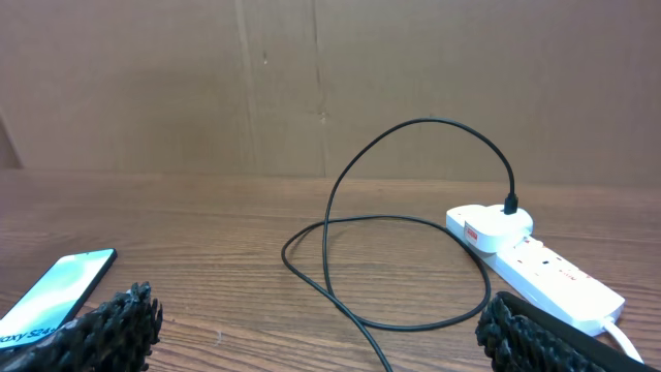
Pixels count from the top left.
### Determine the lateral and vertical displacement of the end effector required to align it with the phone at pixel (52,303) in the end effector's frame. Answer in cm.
left: 31.5, down: 20.9

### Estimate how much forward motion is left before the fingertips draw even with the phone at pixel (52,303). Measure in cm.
21.4

